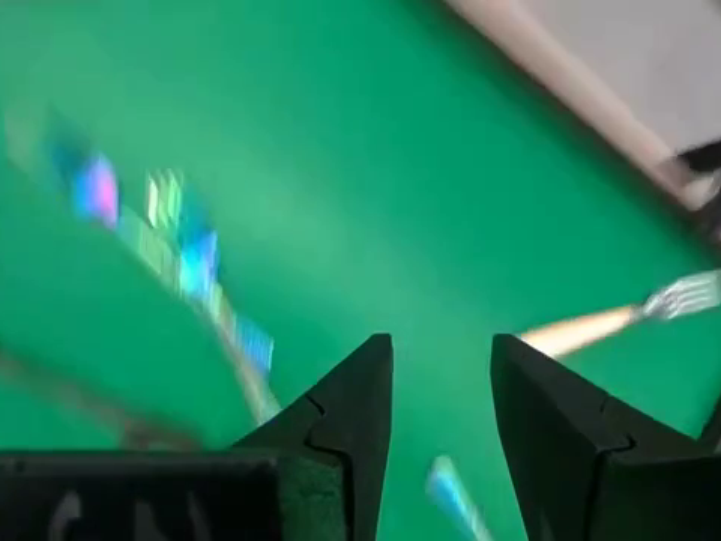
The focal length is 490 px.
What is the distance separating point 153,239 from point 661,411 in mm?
422

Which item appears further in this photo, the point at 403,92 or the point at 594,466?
the point at 403,92

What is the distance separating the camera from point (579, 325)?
0.388 m

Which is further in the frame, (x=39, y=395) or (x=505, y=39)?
(x=505, y=39)

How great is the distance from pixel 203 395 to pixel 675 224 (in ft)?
1.350

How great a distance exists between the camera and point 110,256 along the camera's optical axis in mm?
331

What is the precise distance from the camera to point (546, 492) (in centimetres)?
7.8

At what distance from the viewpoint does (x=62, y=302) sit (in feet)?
1.060

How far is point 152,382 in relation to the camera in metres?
0.328

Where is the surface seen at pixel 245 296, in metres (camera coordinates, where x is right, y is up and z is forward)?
(-0.079, -0.018, 0.344)

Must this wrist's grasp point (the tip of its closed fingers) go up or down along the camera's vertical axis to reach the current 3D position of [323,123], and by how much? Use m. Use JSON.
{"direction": "up", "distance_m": 0.128}

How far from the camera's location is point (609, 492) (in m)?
0.058

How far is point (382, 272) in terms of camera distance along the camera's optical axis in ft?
1.192

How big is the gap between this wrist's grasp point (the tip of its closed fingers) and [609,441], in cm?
5.0

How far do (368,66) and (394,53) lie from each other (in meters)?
0.025

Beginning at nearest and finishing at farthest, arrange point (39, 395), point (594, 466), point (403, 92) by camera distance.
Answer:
point (594, 466)
point (39, 395)
point (403, 92)

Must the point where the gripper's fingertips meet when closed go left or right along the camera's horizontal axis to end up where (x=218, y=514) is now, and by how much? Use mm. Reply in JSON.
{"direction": "left", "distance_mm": 28}

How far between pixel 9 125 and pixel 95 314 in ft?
0.441

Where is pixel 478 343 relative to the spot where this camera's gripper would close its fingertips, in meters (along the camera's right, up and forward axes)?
(0.074, -0.037, 0.263)

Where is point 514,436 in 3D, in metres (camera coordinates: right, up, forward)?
(0.030, -0.032, 0.091)

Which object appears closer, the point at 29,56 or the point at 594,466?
the point at 594,466

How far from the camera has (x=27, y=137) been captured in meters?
0.329

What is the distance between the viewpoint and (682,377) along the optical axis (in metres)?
0.399

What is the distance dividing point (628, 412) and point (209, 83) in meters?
0.358

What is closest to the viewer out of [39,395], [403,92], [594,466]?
[594,466]

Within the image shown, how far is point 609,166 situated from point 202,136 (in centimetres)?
33.0

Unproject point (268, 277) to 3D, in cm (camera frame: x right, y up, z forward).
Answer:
(-6.4, -0.5, 34.8)
